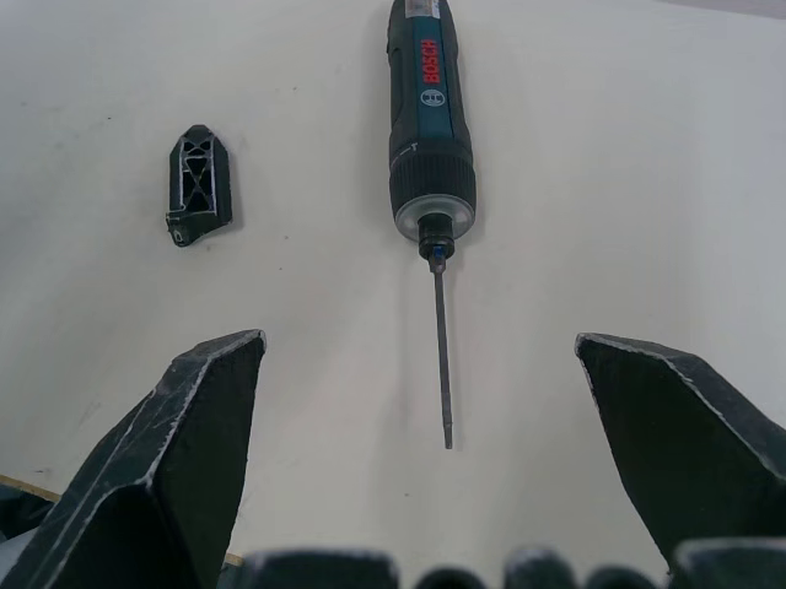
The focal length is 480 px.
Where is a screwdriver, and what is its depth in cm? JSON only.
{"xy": [432, 174], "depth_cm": 19.4}
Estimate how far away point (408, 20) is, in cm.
24.2
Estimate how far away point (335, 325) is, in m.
0.191
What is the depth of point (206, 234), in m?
0.211
